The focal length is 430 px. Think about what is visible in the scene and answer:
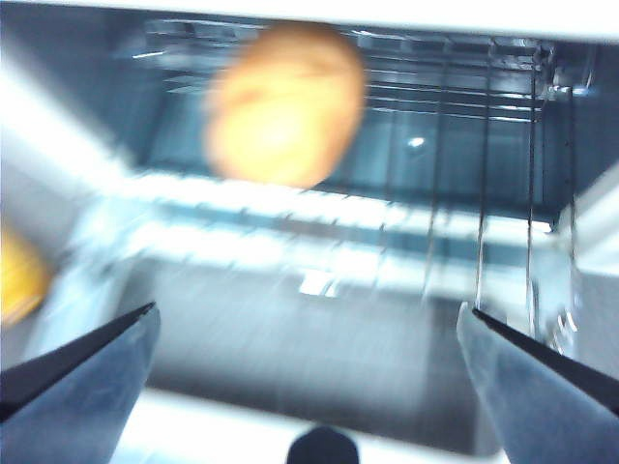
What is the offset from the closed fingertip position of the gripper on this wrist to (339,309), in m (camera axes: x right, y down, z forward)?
(0.015, 0.026, 0.152)

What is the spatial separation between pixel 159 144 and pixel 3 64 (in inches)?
4.36

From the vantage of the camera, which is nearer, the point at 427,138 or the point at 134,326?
the point at 134,326

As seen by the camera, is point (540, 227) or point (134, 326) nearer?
point (134, 326)

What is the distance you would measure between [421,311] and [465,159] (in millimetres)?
100

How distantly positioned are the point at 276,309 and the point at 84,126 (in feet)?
0.508

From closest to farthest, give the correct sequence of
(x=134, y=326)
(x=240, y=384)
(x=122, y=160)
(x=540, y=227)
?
(x=134, y=326) → (x=540, y=227) → (x=122, y=160) → (x=240, y=384)

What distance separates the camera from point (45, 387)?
0.201 feet

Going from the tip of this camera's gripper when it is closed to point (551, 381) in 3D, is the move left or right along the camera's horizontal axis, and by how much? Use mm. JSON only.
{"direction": "right", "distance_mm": 38}

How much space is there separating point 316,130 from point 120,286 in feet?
0.657

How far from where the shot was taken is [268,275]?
29.6 cm

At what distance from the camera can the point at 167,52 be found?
0.278 metres

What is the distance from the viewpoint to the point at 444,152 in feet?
0.896

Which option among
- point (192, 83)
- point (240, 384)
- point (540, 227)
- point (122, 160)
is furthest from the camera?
point (192, 83)

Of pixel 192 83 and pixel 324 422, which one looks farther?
pixel 192 83

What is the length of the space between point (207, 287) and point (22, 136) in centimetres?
13.7

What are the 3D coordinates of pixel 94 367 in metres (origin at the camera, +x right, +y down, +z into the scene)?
(-0.038, 0.023, 0.074)

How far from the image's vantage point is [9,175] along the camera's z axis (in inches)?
13.47

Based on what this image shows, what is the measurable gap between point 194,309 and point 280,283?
0.060m

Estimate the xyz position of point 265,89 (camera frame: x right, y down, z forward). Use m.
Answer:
(-0.021, -0.056, 0.174)

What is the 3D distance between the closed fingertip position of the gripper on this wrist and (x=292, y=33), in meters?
0.115

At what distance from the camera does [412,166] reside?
27.1 centimetres

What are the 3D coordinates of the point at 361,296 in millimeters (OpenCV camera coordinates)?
(29, 43, 287)

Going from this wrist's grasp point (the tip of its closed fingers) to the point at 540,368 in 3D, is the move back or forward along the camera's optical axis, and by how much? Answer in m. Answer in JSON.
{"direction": "back", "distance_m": 0.059}

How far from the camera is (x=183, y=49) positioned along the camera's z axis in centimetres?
28.0

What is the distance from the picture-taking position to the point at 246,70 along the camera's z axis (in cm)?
17.7

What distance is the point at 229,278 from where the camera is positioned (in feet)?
0.977
